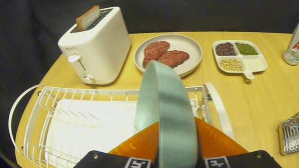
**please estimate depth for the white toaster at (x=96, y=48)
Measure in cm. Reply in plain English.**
32.5 centimeters from the camera.

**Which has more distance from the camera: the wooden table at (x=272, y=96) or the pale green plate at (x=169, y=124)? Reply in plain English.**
Probably the wooden table.

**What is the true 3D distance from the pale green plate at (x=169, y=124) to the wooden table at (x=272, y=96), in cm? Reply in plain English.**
Estimated: 34.7 centimeters.

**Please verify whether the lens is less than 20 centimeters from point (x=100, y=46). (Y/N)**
N

